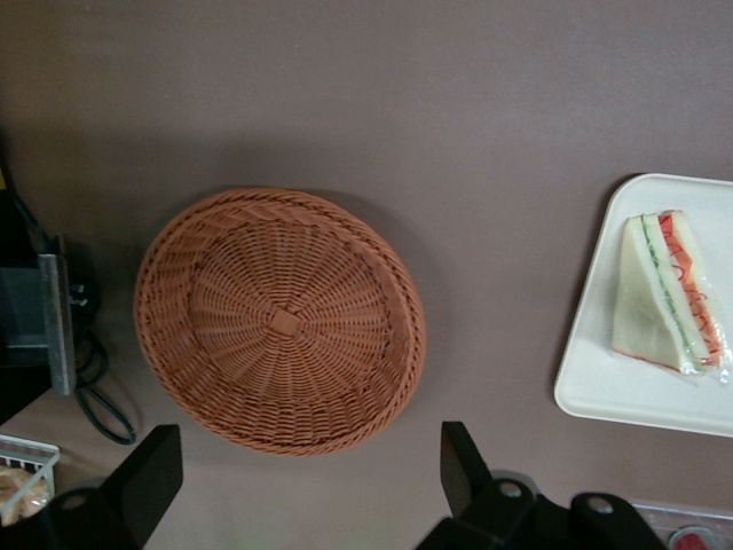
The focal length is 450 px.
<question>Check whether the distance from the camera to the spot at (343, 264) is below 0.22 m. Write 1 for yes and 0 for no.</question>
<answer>0</answer>
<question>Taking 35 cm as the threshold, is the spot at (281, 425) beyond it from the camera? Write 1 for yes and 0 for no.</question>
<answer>1</answer>
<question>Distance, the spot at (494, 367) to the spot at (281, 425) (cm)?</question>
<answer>That's roughly 24.9 cm.</answer>
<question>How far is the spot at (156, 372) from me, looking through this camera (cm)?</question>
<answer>The camera is 46.6 cm from the spot at (156, 372).</answer>
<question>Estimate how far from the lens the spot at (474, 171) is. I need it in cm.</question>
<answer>Somewhere near 41.7 cm.</answer>
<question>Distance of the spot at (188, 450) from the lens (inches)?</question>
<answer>22.7 in, roughly.</answer>
